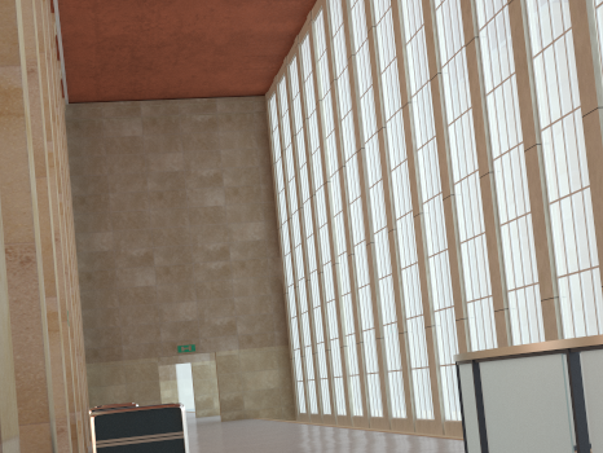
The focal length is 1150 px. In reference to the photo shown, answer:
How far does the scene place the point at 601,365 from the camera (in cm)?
933

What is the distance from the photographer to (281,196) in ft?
200

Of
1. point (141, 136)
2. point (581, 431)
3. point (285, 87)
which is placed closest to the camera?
point (581, 431)

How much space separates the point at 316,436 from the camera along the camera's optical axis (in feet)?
110

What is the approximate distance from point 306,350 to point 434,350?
23.0 meters

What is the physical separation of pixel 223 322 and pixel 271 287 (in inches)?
125

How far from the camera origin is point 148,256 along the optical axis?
6092 cm

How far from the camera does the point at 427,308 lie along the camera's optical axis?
1384 inches

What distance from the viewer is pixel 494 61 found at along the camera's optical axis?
2849 centimetres

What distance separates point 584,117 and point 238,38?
31.3 metres

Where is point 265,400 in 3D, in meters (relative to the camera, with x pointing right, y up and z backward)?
(-1.88, -9.28, -60.83)

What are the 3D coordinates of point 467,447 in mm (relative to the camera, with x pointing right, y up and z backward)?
(2023, -2685, -13711)

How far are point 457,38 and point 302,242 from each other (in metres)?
25.2

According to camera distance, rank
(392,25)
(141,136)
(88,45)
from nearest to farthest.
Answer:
(392,25)
(88,45)
(141,136)

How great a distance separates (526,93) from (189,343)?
3726 centimetres

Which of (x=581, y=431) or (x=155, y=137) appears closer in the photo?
(x=581, y=431)

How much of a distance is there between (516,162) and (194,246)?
3578cm

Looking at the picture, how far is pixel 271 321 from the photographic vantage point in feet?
202

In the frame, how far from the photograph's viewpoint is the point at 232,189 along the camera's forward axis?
62.2 m

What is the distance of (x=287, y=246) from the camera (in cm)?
6011

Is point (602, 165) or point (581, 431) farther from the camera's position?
point (602, 165)

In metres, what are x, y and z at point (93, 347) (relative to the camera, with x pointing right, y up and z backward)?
(-10.68, -6.28, -59.76)

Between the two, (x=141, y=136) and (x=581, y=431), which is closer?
(x=581, y=431)
